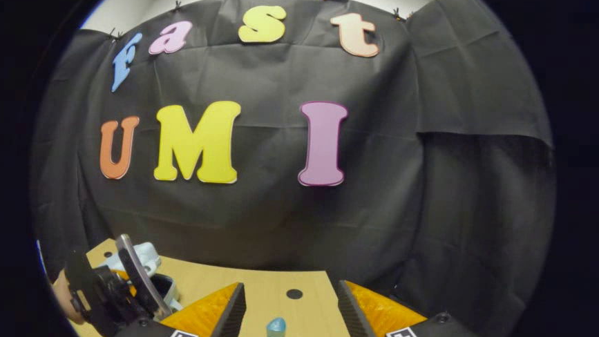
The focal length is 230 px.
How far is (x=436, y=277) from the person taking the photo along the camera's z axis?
0.659m

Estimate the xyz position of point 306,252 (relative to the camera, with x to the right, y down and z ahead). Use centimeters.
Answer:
(2.7, 35.7, 76.1)

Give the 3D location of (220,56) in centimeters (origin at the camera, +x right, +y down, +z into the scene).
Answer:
(-31.5, -53.1, 73.8)

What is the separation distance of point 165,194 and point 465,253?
117.2 centimetres

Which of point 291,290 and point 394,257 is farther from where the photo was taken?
point 394,257

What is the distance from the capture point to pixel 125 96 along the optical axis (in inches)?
28.53

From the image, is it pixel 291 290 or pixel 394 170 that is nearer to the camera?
pixel 291 290

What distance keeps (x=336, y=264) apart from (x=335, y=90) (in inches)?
29.81

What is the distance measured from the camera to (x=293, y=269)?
0.759 metres

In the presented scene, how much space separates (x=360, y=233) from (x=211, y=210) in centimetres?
56.6

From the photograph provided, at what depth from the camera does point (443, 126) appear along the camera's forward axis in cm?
69.9

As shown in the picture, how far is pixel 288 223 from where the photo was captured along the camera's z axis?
0.750 meters

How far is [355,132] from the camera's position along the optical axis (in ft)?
2.475

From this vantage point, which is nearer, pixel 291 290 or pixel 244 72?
pixel 291 290

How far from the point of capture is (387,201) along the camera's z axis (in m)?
0.788

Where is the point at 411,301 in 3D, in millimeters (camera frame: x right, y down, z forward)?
(535, 686, 731)

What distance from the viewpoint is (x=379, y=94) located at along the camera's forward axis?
0.781 m

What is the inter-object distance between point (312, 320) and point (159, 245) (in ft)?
2.255

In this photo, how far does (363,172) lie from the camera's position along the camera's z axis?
779mm

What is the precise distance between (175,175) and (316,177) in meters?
0.513

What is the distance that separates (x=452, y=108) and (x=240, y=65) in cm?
84.1
